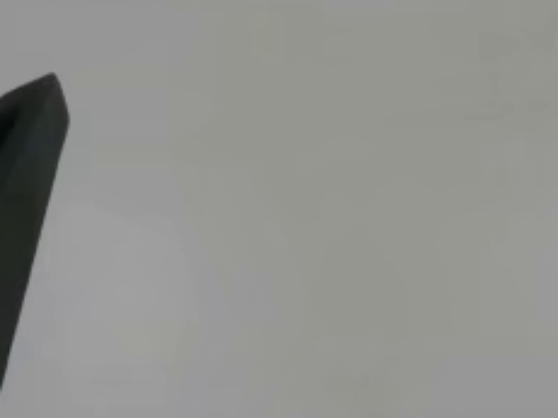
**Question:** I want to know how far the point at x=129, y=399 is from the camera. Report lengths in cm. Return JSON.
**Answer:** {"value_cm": 25.0}

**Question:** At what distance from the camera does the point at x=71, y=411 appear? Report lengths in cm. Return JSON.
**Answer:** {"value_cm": 24.8}

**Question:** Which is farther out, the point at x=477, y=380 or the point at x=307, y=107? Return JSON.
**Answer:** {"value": "point at x=307, y=107"}

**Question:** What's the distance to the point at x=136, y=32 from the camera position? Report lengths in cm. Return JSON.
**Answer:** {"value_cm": 37.4}

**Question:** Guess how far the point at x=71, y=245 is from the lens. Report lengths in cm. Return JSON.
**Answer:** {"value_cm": 29.1}

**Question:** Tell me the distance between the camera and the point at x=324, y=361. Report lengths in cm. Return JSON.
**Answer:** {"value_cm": 25.5}

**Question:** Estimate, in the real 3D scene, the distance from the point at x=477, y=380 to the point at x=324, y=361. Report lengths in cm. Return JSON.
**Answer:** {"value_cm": 4.8}

